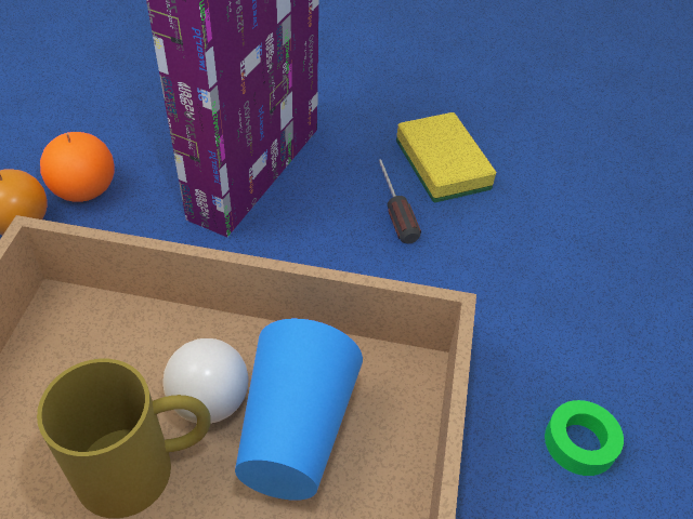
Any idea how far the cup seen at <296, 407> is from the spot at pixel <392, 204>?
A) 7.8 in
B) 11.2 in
B
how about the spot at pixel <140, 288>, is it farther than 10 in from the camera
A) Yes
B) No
A
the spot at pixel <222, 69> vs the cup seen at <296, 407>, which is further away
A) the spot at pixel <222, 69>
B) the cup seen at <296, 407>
A
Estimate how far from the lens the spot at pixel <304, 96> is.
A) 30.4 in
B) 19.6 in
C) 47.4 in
A
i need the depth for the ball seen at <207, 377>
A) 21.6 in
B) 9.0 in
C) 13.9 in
A
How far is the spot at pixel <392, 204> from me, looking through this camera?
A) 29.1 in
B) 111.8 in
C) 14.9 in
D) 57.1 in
A
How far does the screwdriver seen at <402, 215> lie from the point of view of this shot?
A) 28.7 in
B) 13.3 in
A
